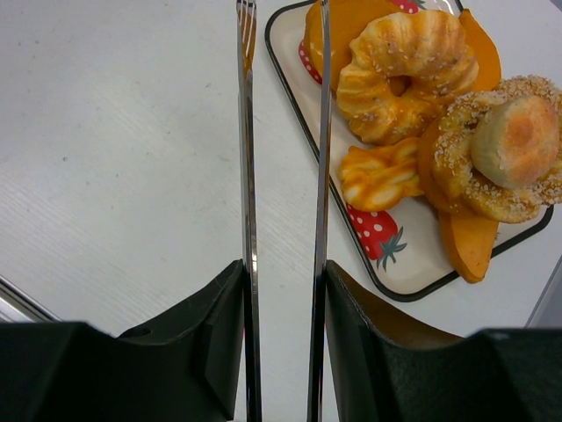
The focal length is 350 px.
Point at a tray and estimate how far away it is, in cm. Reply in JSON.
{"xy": [413, 273], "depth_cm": 38.3}
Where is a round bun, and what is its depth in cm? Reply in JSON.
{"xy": [518, 132], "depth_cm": 22.3}
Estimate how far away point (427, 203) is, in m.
0.400
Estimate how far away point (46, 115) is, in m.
0.335
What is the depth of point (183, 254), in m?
0.344
